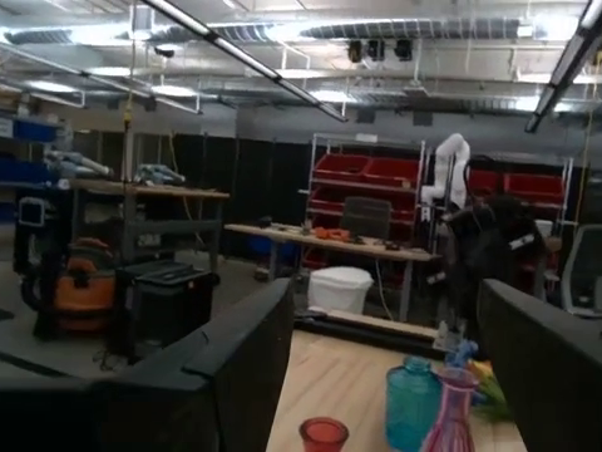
Q1. If my eyes are on the red vase located at column 322, row 432 and I'm where the camera is, should I glance left or right to spot the pink vase located at column 457, row 382?
A1. Right.

Q2. From the camera's view, to catch the pink vase located at column 457, row 382 before it topples sideways into the red vase located at column 322, row 432, put the support on its right or left side?
A2. Left.

